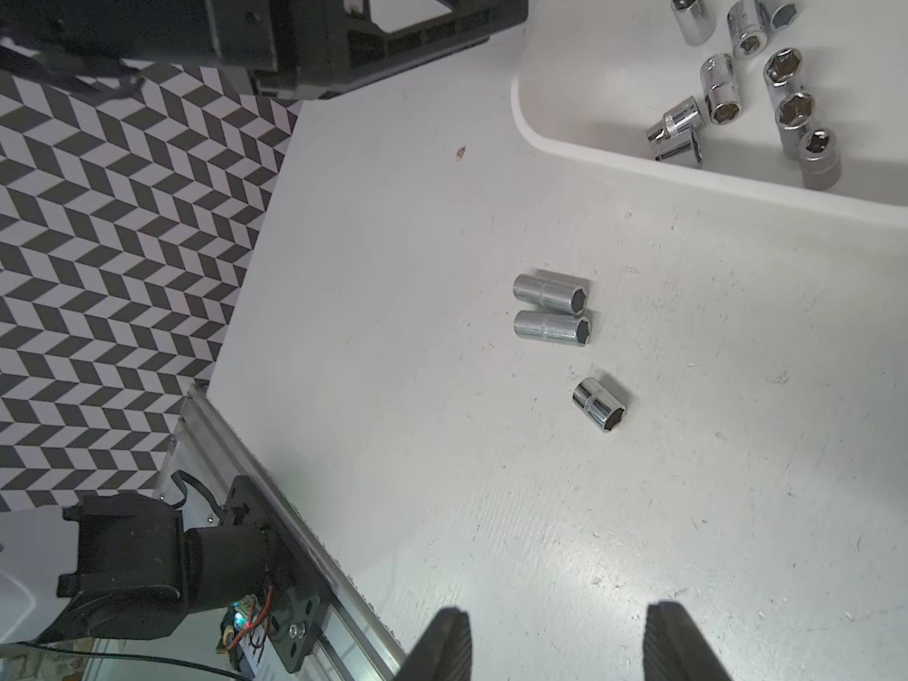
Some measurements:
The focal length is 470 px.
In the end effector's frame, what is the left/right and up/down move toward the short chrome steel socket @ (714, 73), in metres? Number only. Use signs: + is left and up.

-0.096, 0.096

